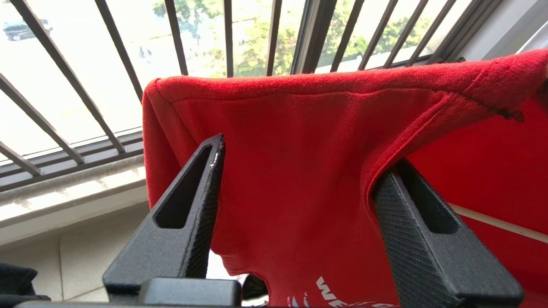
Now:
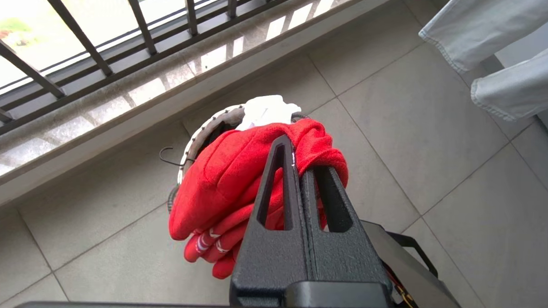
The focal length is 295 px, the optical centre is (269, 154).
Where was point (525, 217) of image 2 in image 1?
out of view
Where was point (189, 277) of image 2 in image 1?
out of view
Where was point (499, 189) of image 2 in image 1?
out of view
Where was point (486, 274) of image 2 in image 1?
out of view
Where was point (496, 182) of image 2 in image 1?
out of view
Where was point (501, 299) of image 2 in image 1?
out of view
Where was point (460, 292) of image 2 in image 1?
out of view
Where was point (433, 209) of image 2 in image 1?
out of view
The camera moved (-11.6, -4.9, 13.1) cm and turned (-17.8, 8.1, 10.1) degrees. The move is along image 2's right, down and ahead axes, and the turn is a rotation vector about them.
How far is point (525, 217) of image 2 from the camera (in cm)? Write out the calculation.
In image 1: out of view, so can't triangulate
Depth by eye: about 135.6 cm
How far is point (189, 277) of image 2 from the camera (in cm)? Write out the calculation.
In image 1: out of view, so can't triangulate
Depth by eye: about 105.8 cm
